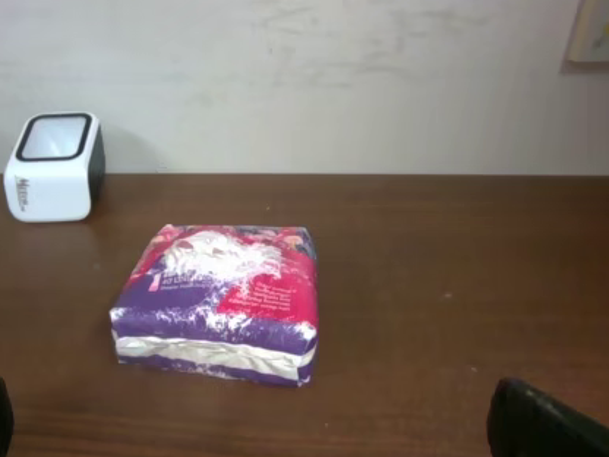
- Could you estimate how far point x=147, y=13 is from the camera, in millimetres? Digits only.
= 526
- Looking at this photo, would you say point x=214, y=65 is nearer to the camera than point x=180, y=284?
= No
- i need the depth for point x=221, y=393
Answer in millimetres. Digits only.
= 307
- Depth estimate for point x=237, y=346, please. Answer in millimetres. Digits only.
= 296
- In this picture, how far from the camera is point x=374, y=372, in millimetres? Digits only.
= 332
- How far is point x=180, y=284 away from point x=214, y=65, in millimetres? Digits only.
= 346
